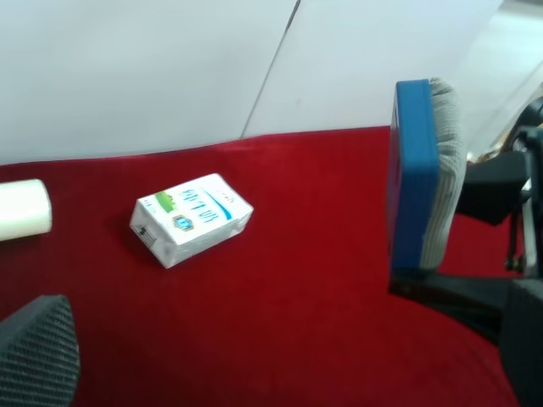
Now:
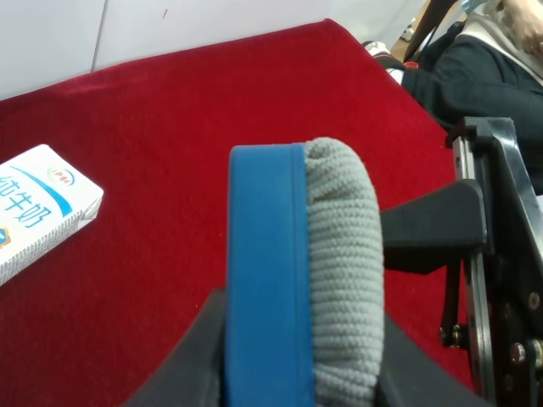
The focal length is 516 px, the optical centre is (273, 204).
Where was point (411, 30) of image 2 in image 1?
[498, 148]
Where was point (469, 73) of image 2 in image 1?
out of view
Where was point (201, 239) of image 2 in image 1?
[314, 261]
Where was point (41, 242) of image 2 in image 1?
[210, 235]
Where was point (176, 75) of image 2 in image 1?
[300, 147]
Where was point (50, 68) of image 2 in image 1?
[216, 131]
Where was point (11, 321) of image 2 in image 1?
[183, 287]
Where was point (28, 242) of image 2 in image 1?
[204, 231]
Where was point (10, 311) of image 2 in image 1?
[183, 281]
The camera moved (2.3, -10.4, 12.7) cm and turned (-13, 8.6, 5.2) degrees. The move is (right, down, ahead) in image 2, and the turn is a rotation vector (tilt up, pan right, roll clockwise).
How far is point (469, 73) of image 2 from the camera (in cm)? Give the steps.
In image 1: out of view, so can't triangulate
Depth ≈ 103.5 cm
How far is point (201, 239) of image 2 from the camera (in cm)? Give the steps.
In image 1: (314, 261)
Lens distortion: small
Without the rotation = (314, 261) rotated by (13, -8.6, -5.2) degrees = (236, 143)
Shift in y = 143 − 239 = -96 px
Pixels from centre = 143 − 204 = -61 px
Depth = (focal length × move down − pixels from centre × move ahead) ÷ shift = (516 × (-10.4) − (-61) × 12.7) ÷ (-96) = (-5366.4 − (-774.7)) ÷ (-96) = -4591.7 ÷ (-96) = 47.8 cm
